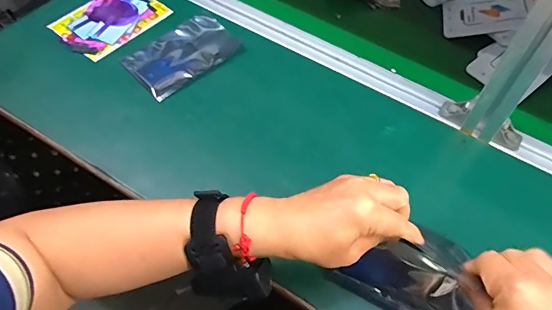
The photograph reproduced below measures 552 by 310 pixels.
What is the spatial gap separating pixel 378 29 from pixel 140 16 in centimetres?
35.8

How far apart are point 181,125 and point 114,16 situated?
222 millimetres

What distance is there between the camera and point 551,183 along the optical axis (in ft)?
1.571

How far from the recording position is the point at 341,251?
12.81 inches

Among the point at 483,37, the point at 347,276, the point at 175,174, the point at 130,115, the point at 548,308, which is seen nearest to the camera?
the point at 548,308

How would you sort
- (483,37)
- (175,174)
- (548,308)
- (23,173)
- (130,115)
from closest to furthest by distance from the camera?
(548,308) → (175,174) → (130,115) → (483,37) → (23,173)

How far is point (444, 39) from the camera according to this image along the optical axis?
0.633 metres

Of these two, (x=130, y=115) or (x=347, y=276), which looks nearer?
(x=347, y=276)

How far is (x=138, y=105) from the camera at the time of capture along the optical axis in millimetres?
545

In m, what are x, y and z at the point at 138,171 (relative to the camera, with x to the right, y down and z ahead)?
(-0.158, 0.020, 0.497)

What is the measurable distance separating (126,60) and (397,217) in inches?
16.82

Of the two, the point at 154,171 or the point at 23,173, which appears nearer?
the point at 154,171

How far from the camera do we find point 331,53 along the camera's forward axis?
1.986 ft

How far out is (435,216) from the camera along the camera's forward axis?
1.524 ft

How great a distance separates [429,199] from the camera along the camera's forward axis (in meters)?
0.475

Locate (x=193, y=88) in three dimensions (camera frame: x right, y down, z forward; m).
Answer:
(-0.105, -0.085, 0.558)

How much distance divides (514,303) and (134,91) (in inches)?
18.97

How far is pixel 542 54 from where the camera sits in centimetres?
40.1

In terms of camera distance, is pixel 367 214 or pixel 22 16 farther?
pixel 22 16

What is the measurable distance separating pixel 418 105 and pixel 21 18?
0.565 metres

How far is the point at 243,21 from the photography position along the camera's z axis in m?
0.636

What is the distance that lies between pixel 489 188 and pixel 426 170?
78mm

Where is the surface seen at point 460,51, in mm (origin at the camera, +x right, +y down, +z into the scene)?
(276, -154, 616)
